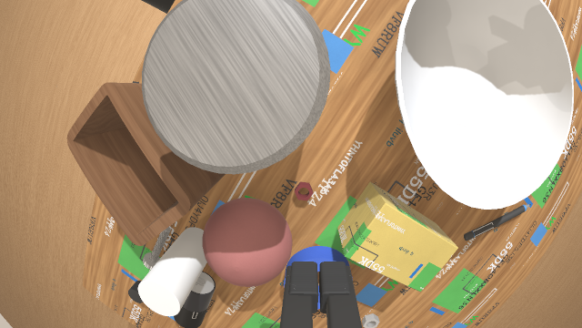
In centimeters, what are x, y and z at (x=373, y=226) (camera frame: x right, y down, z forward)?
(5.5, 4.1, 16.5)

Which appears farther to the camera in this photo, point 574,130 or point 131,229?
point 574,130

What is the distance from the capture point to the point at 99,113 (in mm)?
134

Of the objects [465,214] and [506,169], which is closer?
[506,169]

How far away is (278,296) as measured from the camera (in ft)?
0.785

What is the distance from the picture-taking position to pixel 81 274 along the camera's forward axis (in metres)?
1.096

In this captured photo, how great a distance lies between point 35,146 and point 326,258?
156.1 centimetres

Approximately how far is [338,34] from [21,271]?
8.786 ft

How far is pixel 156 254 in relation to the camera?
0.222 m

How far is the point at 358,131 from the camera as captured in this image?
0.643 ft

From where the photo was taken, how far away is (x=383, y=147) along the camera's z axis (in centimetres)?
19.8

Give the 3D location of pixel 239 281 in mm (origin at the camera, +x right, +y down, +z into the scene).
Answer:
(-34, 77, 160)

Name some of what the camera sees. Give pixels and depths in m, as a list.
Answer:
- bowl (484, 96): 0.177 m
- cylinder (175, 274): 0.161 m
- bin (130, 168): 0.174 m
- box (394, 239): 0.167 m
- can (235, 82): 0.085 m
- nut (305, 196): 0.207 m

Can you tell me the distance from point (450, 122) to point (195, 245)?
0.763 ft

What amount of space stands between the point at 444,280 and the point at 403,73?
0.216 meters

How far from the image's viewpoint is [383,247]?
0.169 metres

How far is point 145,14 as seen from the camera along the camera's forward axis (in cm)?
75.5
